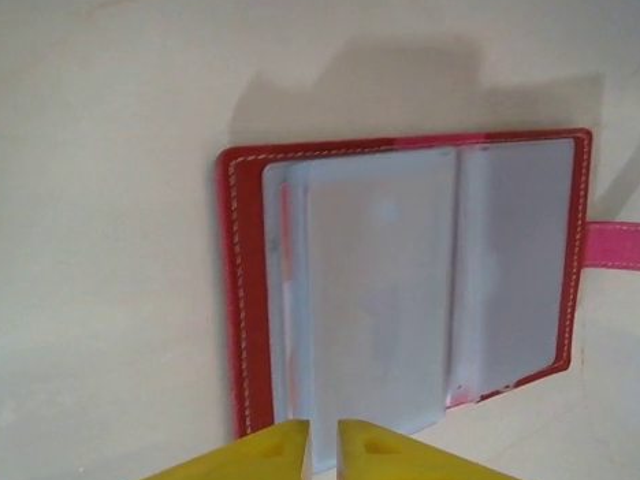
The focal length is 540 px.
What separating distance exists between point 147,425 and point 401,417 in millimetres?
82

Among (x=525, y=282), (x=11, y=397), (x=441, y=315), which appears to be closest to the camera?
(x=11, y=397)

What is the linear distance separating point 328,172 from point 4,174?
0.248 ft

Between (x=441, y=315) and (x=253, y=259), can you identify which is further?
(x=441, y=315)

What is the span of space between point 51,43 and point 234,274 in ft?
0.220

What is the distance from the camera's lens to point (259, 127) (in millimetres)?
142

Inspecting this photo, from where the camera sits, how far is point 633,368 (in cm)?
29.1

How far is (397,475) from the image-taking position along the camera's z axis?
70 millimetres

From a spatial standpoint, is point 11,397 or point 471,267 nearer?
point 11,397

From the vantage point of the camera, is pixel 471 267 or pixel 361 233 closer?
pixel 361 233

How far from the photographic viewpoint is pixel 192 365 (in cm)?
14.5

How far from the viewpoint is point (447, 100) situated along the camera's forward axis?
0.583ft

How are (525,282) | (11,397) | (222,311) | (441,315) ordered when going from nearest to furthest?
(11,397) → (222,311) → (441,315) → (525,282)

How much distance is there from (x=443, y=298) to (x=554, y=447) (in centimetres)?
13.9

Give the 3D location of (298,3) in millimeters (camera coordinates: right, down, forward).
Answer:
(-6, -62, 142)

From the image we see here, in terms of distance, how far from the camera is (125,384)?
135 millimetres

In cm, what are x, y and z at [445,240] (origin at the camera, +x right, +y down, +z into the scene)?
(4.0, 0.0, 17.1)

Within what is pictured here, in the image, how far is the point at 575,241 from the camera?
220 mm

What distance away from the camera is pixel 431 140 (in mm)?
175

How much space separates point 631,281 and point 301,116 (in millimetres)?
210

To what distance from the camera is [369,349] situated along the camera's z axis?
0.536ft

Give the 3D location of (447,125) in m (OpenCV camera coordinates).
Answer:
(0.043, -0.038, 0.180)

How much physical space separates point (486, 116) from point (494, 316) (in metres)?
0.073
